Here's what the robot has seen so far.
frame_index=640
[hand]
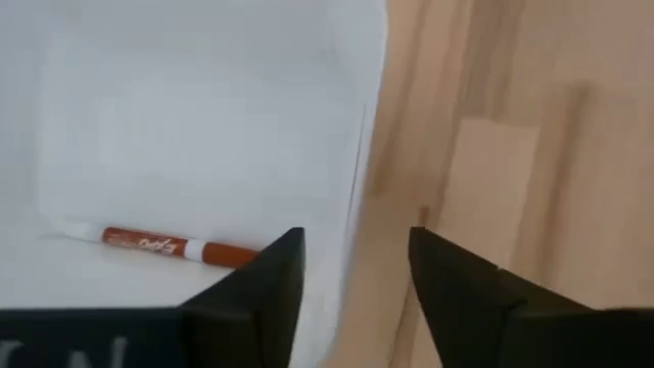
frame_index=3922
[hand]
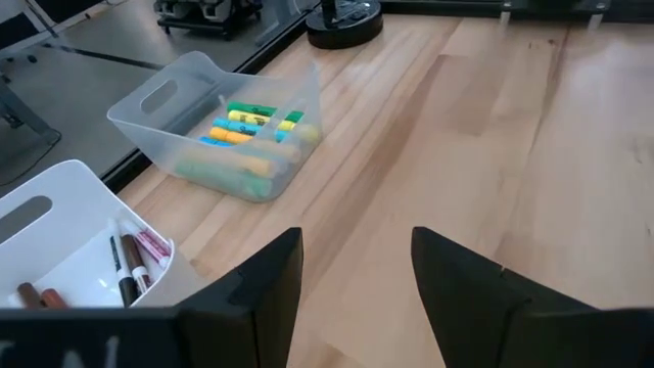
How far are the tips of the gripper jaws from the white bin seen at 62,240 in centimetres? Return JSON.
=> {"estimate_cm": 33.8}
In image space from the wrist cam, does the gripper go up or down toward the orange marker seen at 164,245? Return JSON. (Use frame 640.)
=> {"estimate": "down"}
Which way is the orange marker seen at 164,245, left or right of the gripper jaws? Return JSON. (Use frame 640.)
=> {"estimate": "left"}
